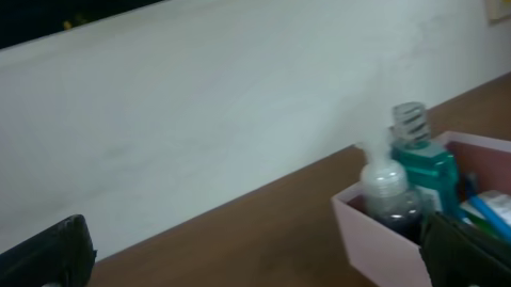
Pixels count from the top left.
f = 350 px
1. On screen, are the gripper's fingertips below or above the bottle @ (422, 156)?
The gripper's fingertips appear below the bottle @ (422, 156) in the picture.
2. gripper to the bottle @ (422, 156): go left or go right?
Aligning the TCP with the bottle @ (422, 156) requires a shift to the right.
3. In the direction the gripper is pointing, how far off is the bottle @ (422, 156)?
The forward offset of the bottle @ (422, 156) from the gripper's fingertips along the approach axis is 0.206 metres.
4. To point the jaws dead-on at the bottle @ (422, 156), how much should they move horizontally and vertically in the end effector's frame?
In the gripper's frame, pointing the fingers straight at the bottle @ (422, 156) calls for a shift of 0.154 metres right and 0.113 metres down.
